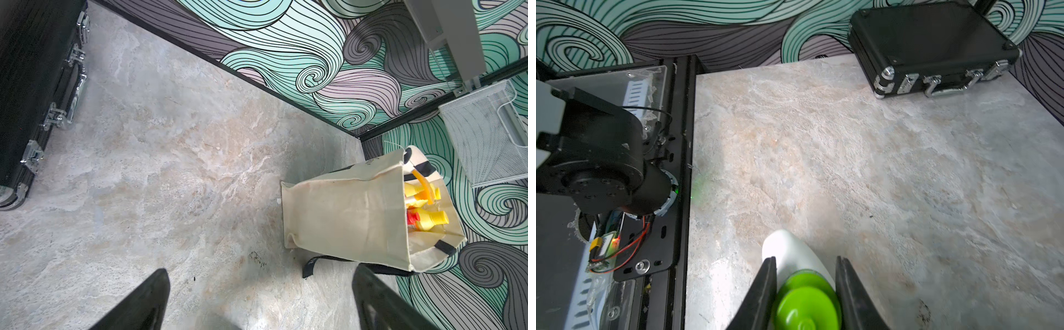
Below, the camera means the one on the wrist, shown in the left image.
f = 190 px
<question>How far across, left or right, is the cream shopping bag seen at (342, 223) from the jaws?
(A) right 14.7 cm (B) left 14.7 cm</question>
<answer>A</answer>
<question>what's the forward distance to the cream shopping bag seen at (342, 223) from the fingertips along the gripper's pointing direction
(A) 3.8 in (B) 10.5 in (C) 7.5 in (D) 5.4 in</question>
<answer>C</answer>
